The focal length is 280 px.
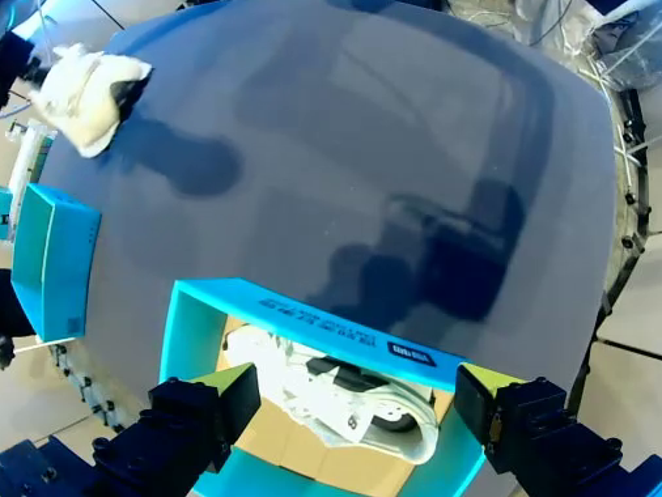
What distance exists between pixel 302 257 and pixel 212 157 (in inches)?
9.37

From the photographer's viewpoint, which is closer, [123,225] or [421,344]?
[421,344]

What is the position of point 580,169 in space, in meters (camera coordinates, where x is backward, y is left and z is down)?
(-0.331, -0.440, -0.153)

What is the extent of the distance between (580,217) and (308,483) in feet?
2.117

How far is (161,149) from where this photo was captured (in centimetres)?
44.9

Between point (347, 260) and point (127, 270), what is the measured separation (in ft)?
1.416

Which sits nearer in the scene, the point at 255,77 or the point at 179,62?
the point at 255,77

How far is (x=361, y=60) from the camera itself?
1.329 feet

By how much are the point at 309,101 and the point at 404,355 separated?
39.9 cm

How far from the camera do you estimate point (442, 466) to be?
0.259m

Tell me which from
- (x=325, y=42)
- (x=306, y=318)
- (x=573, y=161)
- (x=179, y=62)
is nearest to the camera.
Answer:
(x=306, y=318)

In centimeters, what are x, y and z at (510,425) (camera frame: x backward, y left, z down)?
(-6.1, -5.7, 5.7)

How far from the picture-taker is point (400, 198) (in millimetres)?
374

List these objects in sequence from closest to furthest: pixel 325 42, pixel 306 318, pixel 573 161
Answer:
pixel 306 318 → pixel 573 161 → pixel 325 42

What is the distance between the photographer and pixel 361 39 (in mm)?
410

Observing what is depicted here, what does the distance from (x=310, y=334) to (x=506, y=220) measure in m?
0.319

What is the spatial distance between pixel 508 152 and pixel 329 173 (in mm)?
287

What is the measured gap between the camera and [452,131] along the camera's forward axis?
0.372 m

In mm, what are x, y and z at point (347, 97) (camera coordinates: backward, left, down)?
(-401, -21, -245)

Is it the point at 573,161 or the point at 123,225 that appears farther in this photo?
the point at 123,225

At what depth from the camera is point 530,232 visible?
0.340 metres

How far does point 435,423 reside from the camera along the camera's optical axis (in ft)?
0.823

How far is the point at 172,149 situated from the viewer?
1.457 feet
